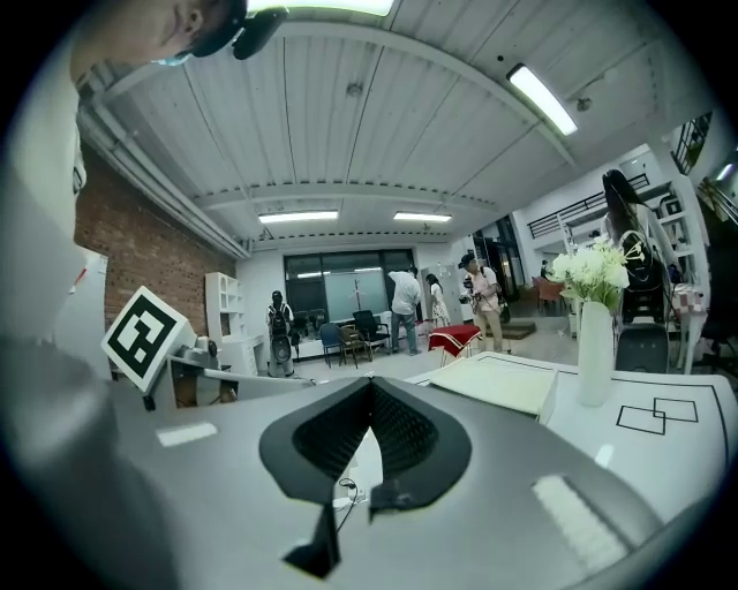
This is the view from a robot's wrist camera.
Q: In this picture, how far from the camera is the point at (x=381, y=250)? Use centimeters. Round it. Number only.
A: 462
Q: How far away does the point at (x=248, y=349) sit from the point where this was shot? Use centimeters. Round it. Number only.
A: 247
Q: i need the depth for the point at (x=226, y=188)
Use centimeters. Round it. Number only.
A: 175
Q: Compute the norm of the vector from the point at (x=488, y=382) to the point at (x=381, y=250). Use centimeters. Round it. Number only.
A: 453
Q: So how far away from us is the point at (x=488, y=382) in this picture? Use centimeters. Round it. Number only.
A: 28
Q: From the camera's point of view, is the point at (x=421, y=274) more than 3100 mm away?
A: Yes
